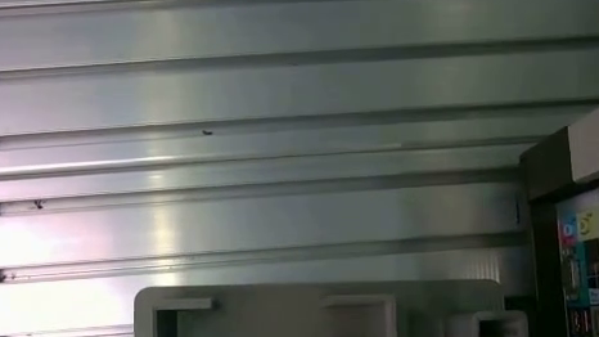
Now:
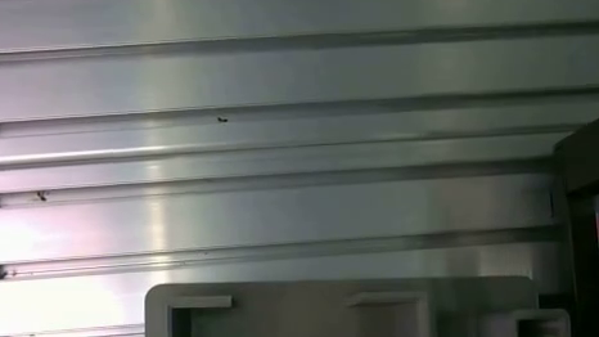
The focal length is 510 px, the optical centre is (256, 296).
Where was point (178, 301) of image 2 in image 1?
[161, 303]
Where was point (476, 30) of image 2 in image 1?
[446, 47]
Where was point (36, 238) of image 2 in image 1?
[33, 244]
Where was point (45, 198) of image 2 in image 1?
[42, 206]
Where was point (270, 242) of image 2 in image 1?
[251, 247]
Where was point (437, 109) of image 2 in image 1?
[410, 122]
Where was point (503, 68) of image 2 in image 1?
[472, 83]
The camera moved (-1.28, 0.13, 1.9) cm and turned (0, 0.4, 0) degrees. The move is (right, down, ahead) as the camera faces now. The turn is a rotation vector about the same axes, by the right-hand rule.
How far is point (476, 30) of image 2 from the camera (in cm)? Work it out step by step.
In image 1: (446, 47)
Lens distortion: small
Without the rotation = (446, 47) rotated by (0, -0.4, 0) degrees = (442, 48)
Shift in x = 442 - 476 = -34 px
Pixels from centre = 442 - 256 = 186 px
Depth = (focal length × move right - pixels from centre × move ahead) / shift = (510 × (-1.28) - 186 × 1.9) / (-34) = (-652.8 - 353.4) / (-34) = -1006.2 / (-34) = 29.6 cm
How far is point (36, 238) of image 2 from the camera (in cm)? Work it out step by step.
In image 1: (33, 244)
Lens distortion: small
Without the rotation = (33, 244) rotated by (0, -0.4, 0) degrees = (29, 244)
Shift in x = 29 - 36 = -7 px, too small to triangulate
Depth by eye ≈ 28.0 cm
